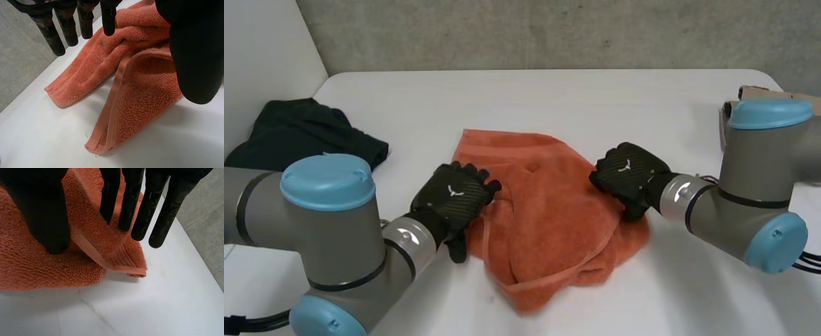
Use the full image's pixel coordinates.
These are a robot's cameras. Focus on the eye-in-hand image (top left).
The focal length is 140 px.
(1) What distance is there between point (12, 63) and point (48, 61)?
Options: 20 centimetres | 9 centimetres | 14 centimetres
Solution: 14 centimetres
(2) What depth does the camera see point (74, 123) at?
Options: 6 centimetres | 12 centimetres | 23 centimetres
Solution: 23 centimetres
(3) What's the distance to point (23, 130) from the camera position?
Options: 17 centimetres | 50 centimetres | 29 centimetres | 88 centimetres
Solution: 29 centimetres
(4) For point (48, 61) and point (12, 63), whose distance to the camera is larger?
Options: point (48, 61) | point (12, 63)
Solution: point (48, 61)
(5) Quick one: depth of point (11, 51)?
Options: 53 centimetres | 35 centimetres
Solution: 53 centimetres
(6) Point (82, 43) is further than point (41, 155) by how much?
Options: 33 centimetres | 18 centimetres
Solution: 33 centimetres
